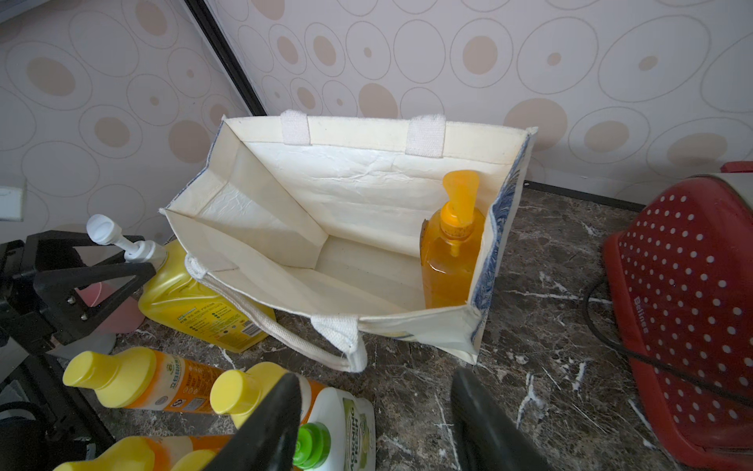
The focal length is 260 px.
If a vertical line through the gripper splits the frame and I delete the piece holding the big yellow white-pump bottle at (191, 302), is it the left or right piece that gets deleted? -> Left
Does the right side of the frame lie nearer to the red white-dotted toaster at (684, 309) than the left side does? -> Yes
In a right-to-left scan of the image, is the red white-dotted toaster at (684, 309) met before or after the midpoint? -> Before
